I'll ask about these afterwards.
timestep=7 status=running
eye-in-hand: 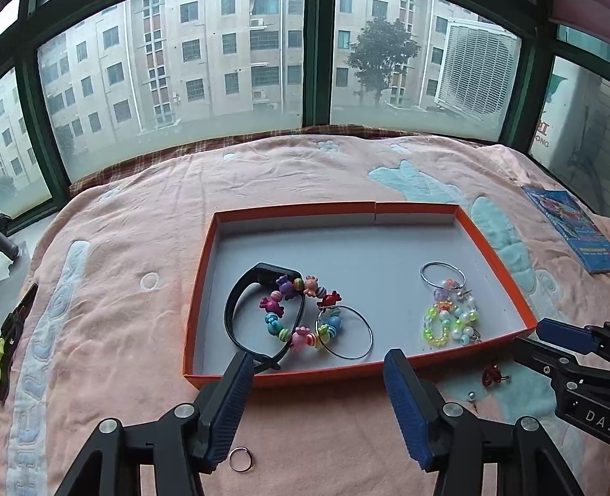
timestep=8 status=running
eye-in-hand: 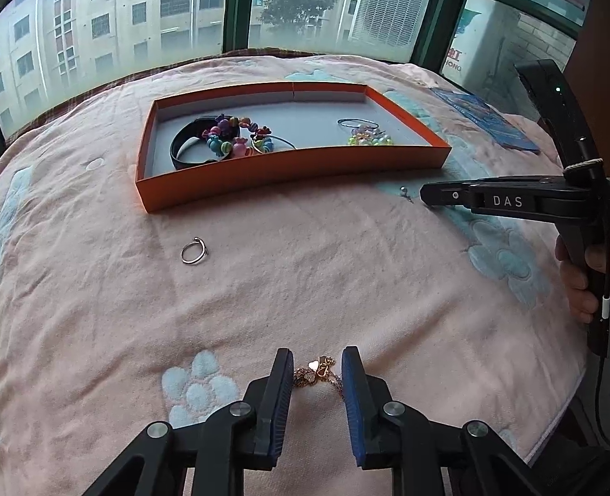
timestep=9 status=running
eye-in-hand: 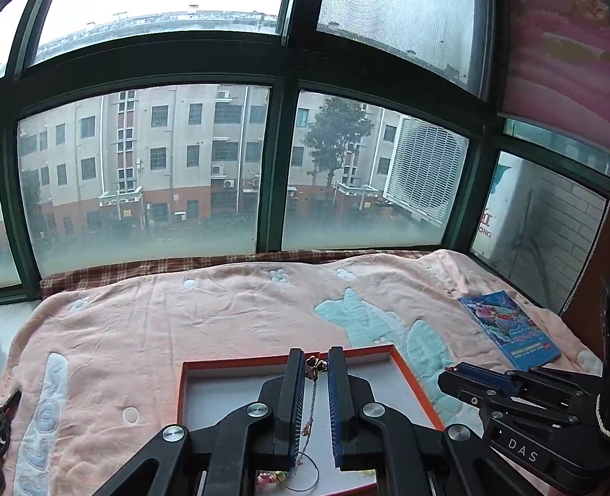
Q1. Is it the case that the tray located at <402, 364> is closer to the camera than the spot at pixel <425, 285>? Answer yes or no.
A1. Yes

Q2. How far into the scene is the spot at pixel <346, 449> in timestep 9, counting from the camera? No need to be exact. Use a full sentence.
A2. In camera coordinates, the spot at pixel <346, 449> in timestep 9 has a depth of 57 millimetres.

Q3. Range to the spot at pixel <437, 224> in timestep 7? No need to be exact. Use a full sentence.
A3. The scene depth at the spot at pixel <437, 224> in timestep 7 is 332 millimetres.

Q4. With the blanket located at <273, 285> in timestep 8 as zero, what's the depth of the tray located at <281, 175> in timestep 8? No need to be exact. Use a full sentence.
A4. Subtracting the depth of the blanket located at <273, 285> in timestep 8 from that of the tray located at <281, 175> in timestep 8 gives 58 millimetres.

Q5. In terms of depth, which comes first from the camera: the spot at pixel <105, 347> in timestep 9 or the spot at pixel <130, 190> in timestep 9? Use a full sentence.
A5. Looking at the spot at pixel <105, 347> in timestep 9 and the spot at pixel <130, 190> in timestep 9, the camera sits closer to the spot at pixel <105, 347> in timestep 9.

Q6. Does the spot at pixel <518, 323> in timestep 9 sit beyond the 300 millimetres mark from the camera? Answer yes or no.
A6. Yes

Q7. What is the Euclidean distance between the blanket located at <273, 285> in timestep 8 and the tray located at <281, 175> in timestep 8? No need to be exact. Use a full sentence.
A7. Between the blanket located at <273, 285> in timestep 8 and the tray located at <281, 175> in timestep 8, the distance is 99 millimetres.

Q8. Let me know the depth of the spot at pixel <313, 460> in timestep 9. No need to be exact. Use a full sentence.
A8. The depth of the spot at pixel <313, 460> in timestep 9 is 235 millimetres.

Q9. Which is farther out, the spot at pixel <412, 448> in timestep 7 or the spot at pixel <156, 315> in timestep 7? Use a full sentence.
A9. Comparing how far the spot at pixel <412, 448> in timestep 7 and the spot at pixel <156, 315> in timestep 7 are from the camera, the farther is the spot at pixel <156, 315> in timestep 7.

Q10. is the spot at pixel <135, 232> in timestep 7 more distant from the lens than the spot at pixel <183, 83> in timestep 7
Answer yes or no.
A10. No

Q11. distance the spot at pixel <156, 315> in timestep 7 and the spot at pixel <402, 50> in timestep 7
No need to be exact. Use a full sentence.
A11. The segment joining the spot at pixel <156, 315> in timestep 7 and the spot at pixel <402, 50> in timestep 7 has a length of 658 millimetres.

